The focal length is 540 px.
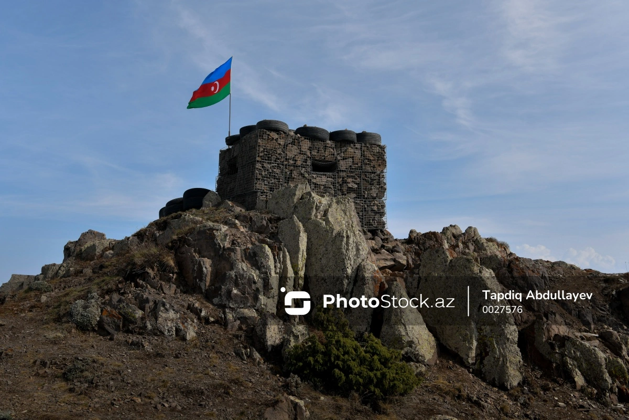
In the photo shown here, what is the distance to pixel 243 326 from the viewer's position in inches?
900

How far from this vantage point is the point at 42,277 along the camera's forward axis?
29.7 m

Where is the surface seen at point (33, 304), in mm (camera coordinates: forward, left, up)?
(23547, 12264, -4103)

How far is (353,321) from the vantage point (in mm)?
24297

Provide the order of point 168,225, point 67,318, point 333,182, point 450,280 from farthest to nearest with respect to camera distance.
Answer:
point 333,182 > point 168,225 > point 450,280 > point 67,318

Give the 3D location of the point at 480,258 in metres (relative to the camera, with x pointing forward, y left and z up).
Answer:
(30.89, -9.52, -2.74)

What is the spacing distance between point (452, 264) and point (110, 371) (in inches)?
626

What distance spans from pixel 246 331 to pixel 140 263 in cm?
597

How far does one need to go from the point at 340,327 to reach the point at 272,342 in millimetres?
3436

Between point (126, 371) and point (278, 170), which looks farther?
point (278, 170)

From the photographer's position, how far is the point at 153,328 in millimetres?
21359

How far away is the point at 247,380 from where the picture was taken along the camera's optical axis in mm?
19484

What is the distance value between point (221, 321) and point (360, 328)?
6.14m

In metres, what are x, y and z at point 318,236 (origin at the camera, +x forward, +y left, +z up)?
(27.03, -0.22, -1.33)

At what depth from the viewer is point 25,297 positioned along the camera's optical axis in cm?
2452

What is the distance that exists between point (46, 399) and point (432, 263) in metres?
17.6

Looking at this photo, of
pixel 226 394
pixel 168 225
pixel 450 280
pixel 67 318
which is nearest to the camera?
pixel 226 394

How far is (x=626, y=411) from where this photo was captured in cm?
2208

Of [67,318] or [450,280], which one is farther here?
[450,280]

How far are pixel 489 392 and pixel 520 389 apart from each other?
5.19 ft

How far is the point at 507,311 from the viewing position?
2458 cm

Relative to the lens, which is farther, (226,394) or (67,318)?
(67,318)

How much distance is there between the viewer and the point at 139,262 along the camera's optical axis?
80.4ft
